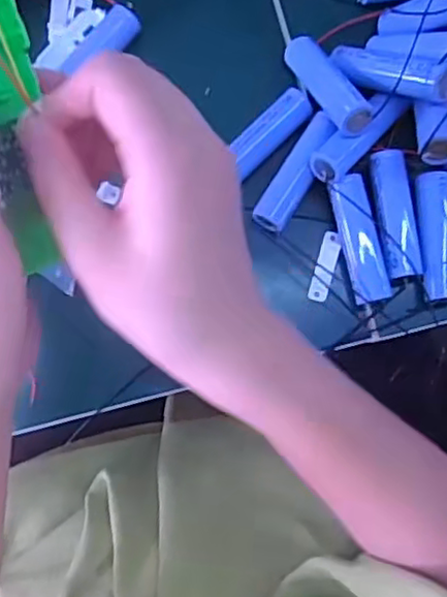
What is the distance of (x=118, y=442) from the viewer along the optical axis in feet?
1.51

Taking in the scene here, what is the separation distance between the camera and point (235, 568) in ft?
1.25

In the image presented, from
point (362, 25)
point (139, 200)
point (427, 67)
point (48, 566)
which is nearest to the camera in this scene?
point (139, 200)

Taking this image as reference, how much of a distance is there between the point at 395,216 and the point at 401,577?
0.565ft

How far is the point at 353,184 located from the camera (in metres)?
0.35

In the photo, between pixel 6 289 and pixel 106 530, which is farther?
pixel 106 530

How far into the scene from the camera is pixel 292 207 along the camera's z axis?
358 millimetres

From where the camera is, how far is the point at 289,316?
362 mm

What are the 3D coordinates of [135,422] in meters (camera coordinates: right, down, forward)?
(-0.060, 0.085, 0.470)

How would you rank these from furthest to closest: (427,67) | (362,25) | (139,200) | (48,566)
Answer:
(48,566) > (362,25) > (427,67) > (139,200)

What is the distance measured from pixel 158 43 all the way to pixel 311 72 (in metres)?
0.09

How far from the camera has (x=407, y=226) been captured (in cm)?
35.7

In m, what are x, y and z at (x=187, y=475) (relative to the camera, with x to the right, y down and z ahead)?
(-0.022, 0.107, 0.415)

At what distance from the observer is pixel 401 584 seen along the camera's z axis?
29.1cm

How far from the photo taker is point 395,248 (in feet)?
1.16

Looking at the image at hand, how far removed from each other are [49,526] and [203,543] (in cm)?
11.0

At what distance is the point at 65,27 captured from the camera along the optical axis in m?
0.38

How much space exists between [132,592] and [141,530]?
0.04 metres

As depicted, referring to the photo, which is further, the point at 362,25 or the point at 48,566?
the point at 48,566

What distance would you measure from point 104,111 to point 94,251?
47 mm

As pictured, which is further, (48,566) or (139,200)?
(48,566)

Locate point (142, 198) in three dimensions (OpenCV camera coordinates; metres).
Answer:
(-0.027, -0.033, 0.230)

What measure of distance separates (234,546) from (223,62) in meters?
0.27
